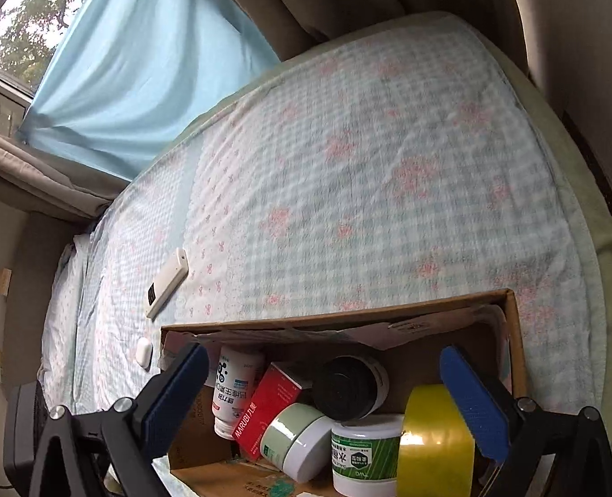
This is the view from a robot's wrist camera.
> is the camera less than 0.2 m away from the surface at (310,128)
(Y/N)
N.
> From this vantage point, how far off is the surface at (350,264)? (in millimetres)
269 mm.
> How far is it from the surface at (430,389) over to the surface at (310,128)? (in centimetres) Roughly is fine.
36 cm.
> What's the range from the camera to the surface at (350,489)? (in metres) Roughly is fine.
0.13 m.
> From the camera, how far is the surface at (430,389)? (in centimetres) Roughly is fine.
14 cm.
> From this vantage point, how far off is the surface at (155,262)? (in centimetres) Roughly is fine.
52 cm.
